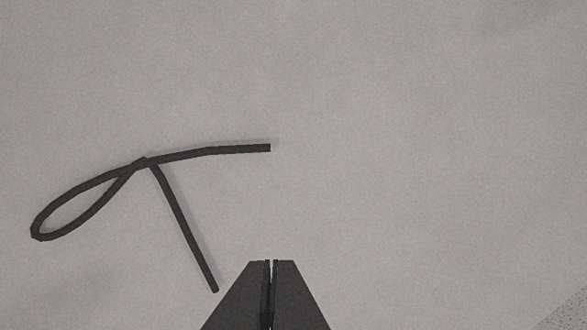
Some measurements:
(1) Checking: how far is the spot at (458, 135) from my camera right now? [cm]
Solution: The estimated depth of the spot at (458, 135) from the camera is 23.5 cm.
(2) What's the range from the camera to the spot at (457, 245)? [cm]
Solution: The camera is separated from the spot at (457, 245) by 26.0 cm.
(3) Depth estimate for the spot at (11, 219), please. [cm]
Solution: The estimated depth of the spot at (11, 219) from the camera is 23.4 cm.
(4) Estimate how far from the lens the spot at (480, 187) is. [cm]
Solution: Along the camera's viewing axis, the spot at (480, 187) is 24.7 cm out.
(5) Find out if the spot at (243, 237) is farther than 60 cm from the camera
Solution: no
(6) Distance between the spot at (458, 135) and the spot at (243, 237) please
[cm]
Solution: As the crow flies, the spot at (458, 135) to the spot at (243, 237) is 13.7 cm.
